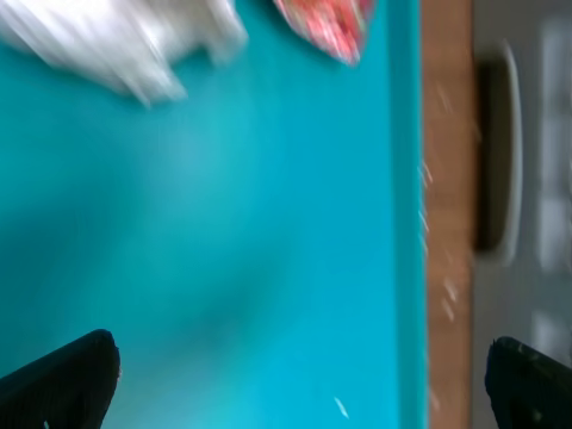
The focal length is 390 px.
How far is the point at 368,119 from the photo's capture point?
24.6cm

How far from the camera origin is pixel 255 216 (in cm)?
22.1

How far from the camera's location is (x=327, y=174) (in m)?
0.237

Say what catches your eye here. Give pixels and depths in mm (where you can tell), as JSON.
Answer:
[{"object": "crumpled napkin", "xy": [112, 42]}, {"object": "red wrapper", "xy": [327, 24], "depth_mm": 218}]

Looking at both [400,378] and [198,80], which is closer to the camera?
[198,80]

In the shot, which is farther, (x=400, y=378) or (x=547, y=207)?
(x=400, y=378)

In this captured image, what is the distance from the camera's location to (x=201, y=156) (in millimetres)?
205

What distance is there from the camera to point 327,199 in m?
0.239

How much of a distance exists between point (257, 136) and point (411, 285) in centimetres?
14.2

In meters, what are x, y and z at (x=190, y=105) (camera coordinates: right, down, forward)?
(-0.049, -0.056, 0.200)

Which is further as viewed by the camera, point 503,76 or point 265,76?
point 503,76

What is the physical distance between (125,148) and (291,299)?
0.411 feet

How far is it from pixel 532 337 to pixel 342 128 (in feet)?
0.653

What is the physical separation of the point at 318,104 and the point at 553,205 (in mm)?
165

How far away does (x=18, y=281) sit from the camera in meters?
0.177

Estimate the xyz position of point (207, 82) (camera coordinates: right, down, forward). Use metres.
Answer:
(-0.040, -0.068, 0.202)

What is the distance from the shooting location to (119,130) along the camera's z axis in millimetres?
188

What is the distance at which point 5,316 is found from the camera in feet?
0.578
